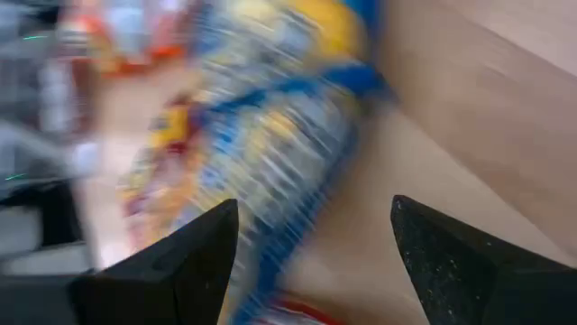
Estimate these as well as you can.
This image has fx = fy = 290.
* **point (522, 150) z-depth:** 12.0 cm
* **range to point (394, 103):** 15.7 cm
* **viewer distance to point (206, 230):** 7.8 cm
